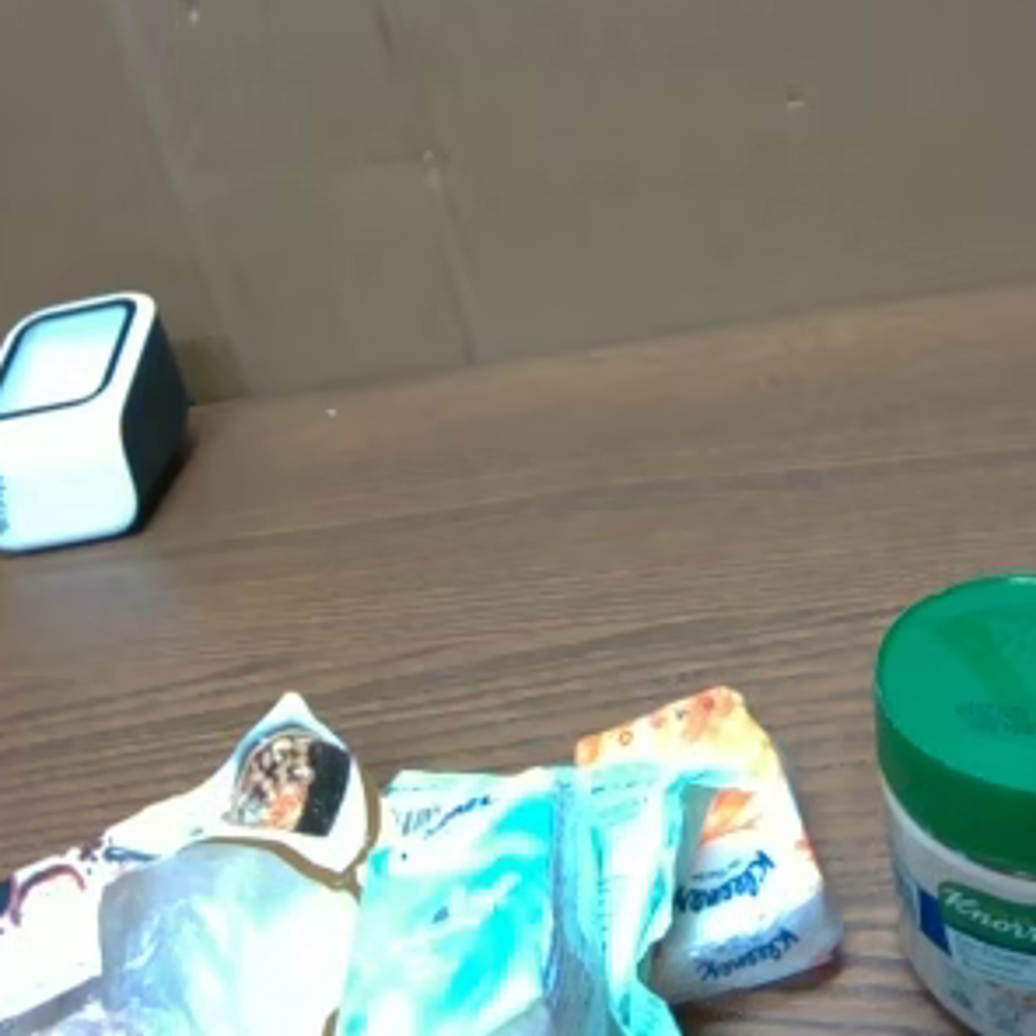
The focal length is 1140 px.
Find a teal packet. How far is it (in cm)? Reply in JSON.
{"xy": [523, 862], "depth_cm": 23.1}
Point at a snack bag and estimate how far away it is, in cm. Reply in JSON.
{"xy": [757, 929], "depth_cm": 26.4}
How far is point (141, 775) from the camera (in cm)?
39.8
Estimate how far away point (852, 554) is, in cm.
41.8
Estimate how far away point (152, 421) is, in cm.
58.7
